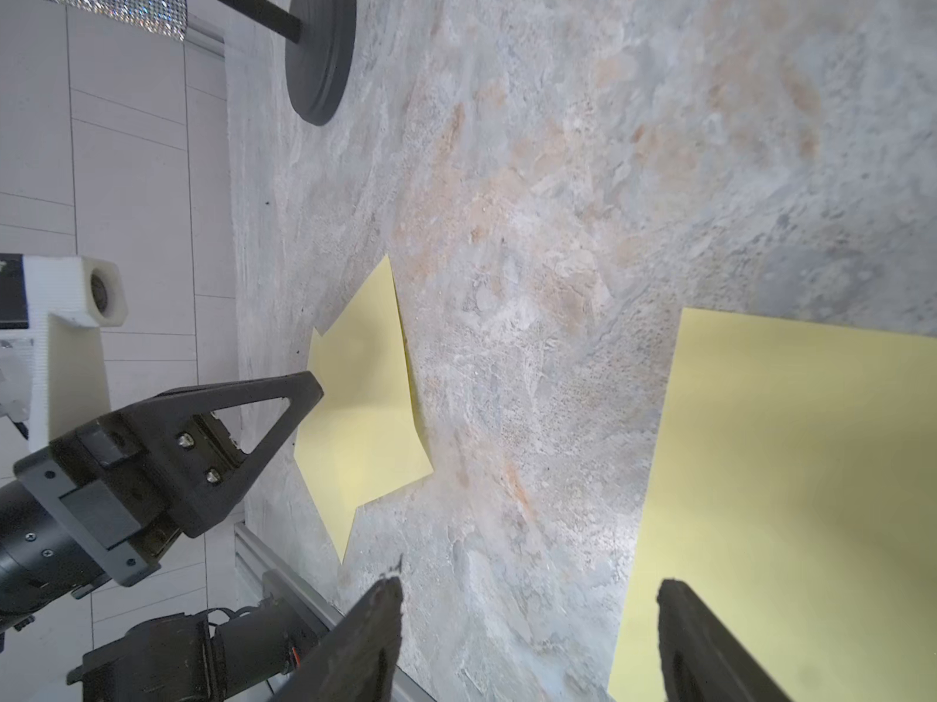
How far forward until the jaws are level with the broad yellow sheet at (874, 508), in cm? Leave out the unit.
1.5

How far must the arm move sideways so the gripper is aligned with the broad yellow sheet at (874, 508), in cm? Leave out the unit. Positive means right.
+9.0

